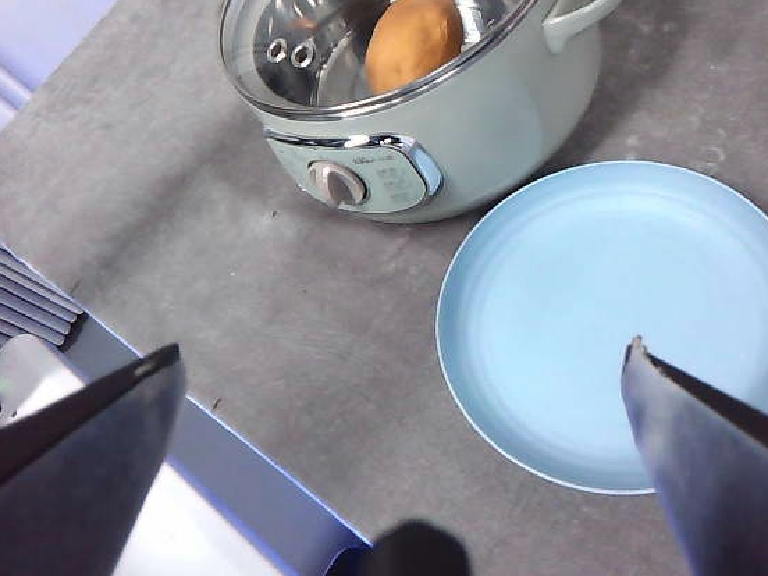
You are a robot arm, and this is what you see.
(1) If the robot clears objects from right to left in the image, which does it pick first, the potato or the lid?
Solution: the potato
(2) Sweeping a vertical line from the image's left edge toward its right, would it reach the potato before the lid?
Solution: no
